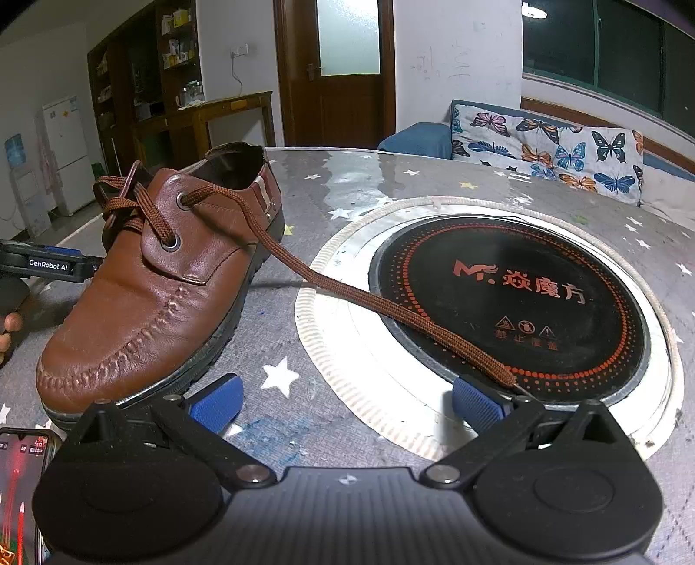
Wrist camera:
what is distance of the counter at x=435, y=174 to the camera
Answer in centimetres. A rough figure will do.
42 centimetres
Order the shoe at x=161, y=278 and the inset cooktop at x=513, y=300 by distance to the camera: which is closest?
the shoe
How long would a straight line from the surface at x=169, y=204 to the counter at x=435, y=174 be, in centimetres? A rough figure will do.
37 centimetres
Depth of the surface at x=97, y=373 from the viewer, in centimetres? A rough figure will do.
11 centimetres
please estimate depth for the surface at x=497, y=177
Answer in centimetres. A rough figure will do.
42 centimetres
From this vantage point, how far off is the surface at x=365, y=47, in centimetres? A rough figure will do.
181 centimetres
